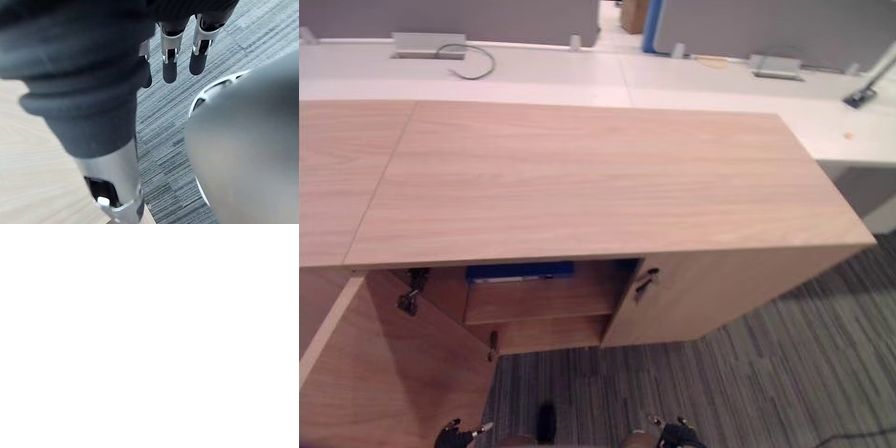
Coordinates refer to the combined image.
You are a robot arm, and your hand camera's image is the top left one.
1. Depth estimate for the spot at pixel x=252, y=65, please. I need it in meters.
0.591 meters
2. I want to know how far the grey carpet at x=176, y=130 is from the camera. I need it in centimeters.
61.6 centimeters
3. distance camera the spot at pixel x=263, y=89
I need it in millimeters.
93 millimeters
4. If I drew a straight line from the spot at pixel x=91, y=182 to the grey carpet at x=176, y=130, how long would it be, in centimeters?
57.2 centimeters
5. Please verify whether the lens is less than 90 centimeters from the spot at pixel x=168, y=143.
Yes
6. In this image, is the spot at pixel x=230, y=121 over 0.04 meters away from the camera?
Yes
